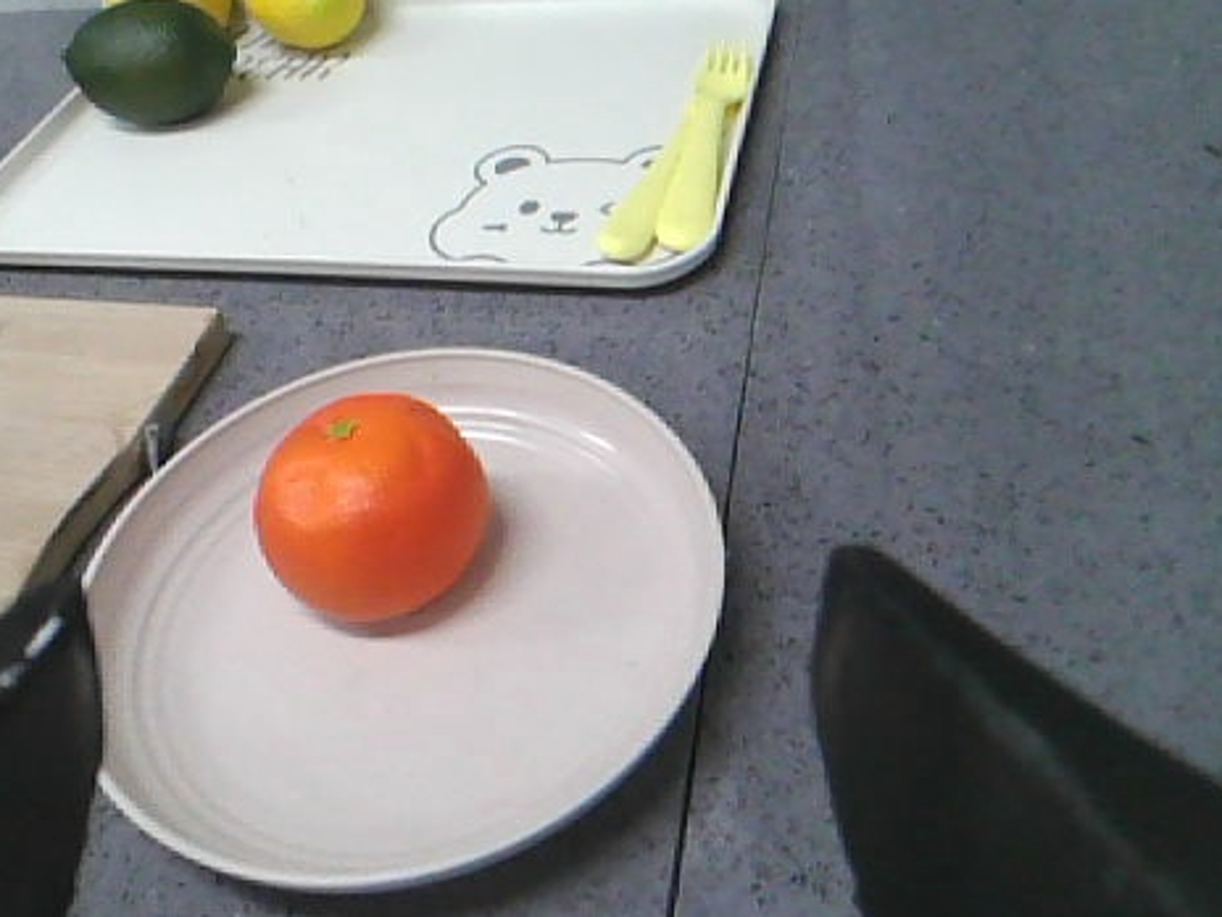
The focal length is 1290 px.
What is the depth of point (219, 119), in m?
0.69
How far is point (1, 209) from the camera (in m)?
0.66
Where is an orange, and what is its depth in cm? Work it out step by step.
Pixel: (375, 486)
Edges: (280, 576), (463, 438)
Size in pixels = sqrt((463 - 280)**2 + (576 - 438)**2) = 229 px
Real size ~ 6.8 cm
Distance from the camera = focal length * real size / size in pixels = 1290 * 6.8 / 229 = 38.3 cm
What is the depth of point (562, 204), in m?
0.57
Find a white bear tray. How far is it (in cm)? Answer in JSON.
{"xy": [467, 138], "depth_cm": 62.9}
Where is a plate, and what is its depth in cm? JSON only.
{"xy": [291, 749], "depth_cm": 36.9}
